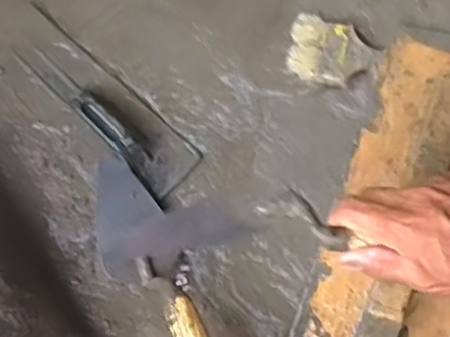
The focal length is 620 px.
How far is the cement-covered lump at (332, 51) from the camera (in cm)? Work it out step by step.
Opposite edges: (290, 33), (379, 56)
True size ≈ 10.4 cm
Apparent size = √((379 - 290)² + (56 - 33)²) = 92 px
Distance from the camera = focal length × true size / apparent size = 620 × 10.4 / 92 = 70.1 cm
